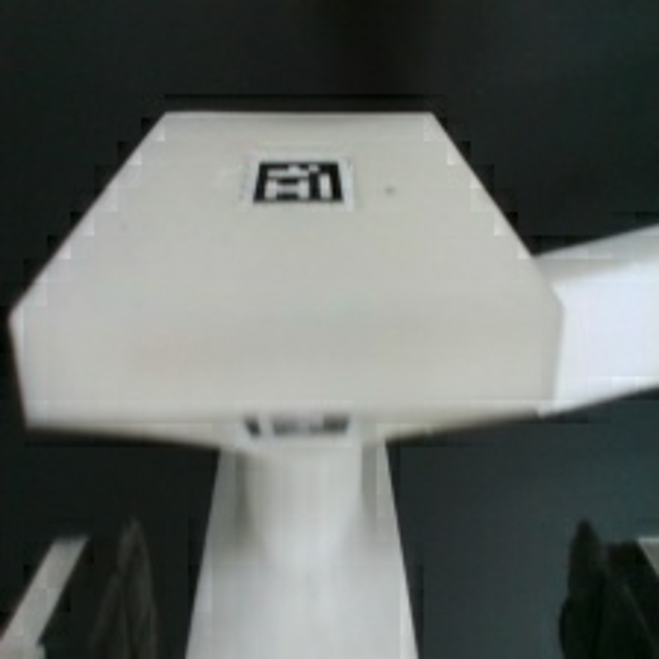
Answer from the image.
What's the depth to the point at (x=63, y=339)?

6.6 centimetres

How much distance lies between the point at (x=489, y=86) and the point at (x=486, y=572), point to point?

9.5 centimetres

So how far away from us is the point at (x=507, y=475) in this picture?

16.4 centimetres

